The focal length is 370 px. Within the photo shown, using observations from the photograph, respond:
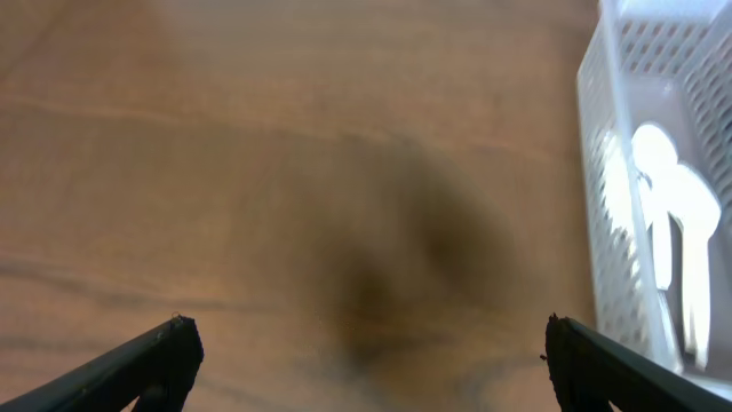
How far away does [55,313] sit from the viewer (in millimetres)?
313

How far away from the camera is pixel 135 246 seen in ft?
1.113

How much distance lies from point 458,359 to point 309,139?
0.821ft

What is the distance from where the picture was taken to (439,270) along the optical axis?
310 mm

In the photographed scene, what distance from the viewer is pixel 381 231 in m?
0.330

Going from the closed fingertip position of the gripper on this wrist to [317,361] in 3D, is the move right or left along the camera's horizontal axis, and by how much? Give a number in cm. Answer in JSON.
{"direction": "left", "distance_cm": 3.8}

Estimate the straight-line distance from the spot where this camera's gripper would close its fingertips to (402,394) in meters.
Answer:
0.201

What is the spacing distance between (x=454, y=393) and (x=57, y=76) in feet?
1.896

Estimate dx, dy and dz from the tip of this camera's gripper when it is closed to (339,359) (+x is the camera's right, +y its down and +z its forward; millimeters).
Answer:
(-22, 83, 186)

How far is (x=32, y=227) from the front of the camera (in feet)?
1.171

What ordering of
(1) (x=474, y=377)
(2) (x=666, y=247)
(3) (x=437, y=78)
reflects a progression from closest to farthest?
(1) (x=474, y=377) → (2) (x=666, y=247) → (3) (x=437, y=78)

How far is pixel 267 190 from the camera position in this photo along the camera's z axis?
14.13 inches

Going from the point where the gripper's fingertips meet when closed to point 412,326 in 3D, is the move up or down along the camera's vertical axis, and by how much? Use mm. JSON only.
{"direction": "down", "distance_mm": 60}

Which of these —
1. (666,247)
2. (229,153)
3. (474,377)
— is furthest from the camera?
(229,153)

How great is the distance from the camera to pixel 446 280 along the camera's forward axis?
305 millimetres

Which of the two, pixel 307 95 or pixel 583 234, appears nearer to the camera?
pixel 583 234

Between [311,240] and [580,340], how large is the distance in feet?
0.877

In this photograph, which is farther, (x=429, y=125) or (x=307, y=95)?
(x=307, y=95)

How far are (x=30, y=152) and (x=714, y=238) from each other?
26.37 inches

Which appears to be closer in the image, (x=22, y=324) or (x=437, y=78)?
(x=22, y=324)

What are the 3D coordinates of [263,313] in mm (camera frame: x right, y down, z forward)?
(-86, 87, 302)

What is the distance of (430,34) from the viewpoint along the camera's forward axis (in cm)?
45.3

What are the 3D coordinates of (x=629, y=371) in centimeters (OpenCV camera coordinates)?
(4.7, 3.0, 6.6)

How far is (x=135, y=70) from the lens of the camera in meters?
0.458

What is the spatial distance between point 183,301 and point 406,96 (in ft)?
0.972

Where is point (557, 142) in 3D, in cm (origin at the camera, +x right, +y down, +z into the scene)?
(18.6, -6.3, 36.5)

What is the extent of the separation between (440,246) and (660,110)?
10.76 inches
